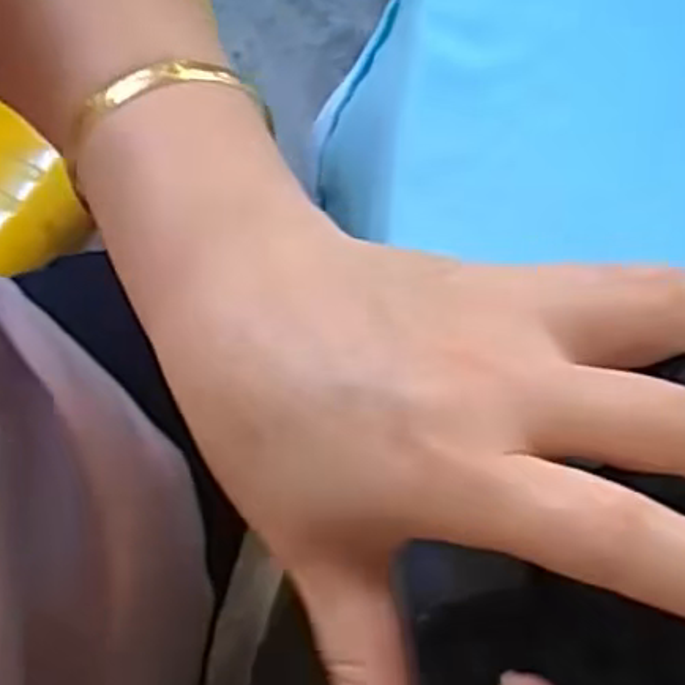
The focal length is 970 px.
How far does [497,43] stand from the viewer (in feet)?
0.877

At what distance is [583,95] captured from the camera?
0.863ft

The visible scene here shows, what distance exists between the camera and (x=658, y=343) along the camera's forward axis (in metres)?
0.197

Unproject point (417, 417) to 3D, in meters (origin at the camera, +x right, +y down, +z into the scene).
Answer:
(0.015, 0.015, 0.190)

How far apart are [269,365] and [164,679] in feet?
0.840

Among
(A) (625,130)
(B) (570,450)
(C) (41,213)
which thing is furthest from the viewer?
(C) (41,213)

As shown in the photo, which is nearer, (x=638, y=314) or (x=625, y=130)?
(x=638, y=314)

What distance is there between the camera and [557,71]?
0.265 metres

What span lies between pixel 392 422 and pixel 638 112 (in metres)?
0.128

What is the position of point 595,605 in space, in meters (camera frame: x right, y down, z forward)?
(0.054, 0.056, 0.203)

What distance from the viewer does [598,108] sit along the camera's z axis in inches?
10.33

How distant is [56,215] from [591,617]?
1.998 feet

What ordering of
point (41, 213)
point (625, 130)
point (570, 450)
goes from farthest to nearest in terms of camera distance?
point (41, 213) → point (625, 130) → point (570, 450)

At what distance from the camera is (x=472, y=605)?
0.210m

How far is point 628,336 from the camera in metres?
0.197

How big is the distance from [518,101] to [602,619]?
14.0cm

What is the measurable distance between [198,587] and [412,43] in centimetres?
26.8

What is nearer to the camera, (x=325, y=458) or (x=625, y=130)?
(x=325, y=458)

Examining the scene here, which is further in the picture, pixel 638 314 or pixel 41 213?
pixel 41 213

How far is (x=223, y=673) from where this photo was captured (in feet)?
1.423

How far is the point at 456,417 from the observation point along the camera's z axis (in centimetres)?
18.9

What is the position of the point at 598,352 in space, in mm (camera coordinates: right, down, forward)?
(53, 2, 197)

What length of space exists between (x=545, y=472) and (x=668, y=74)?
13.9cm
